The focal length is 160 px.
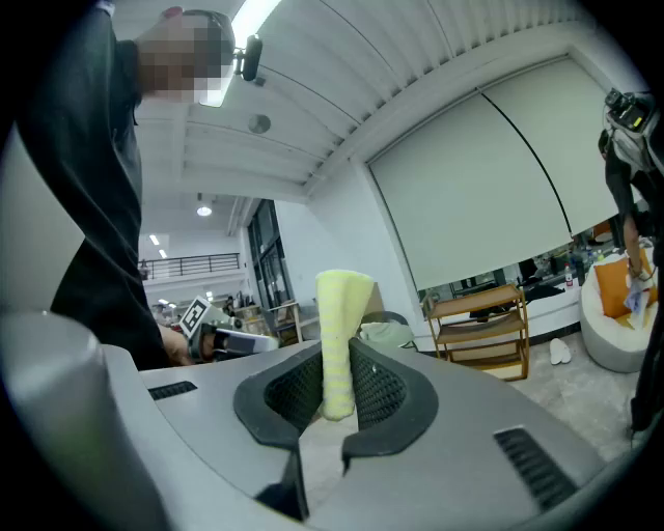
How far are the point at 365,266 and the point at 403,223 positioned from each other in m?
0.67

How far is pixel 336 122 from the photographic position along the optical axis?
4.953 ft

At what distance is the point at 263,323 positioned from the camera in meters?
2.74

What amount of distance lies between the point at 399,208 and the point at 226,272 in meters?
6.38

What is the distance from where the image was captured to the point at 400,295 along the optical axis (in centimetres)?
161.0

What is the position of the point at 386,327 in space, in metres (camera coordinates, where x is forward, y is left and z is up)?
(1.400, -0.460, -0.602)

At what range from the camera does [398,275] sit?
63.30 inches

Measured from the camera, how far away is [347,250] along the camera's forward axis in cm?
208.9

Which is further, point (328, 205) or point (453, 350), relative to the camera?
point (328, 205)

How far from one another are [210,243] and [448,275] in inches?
288.75

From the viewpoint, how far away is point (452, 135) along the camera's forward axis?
3.779ft

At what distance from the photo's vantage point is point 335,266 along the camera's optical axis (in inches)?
89.37

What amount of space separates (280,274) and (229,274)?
121.88 inches

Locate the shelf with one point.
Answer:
(482,322)

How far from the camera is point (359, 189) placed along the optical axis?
6.019 feet

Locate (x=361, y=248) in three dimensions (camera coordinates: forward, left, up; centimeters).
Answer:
(191.9, -29.1, 19.3)

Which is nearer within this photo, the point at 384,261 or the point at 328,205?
the point at 384,261

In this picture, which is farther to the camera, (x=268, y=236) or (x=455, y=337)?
(x=268, y=236)
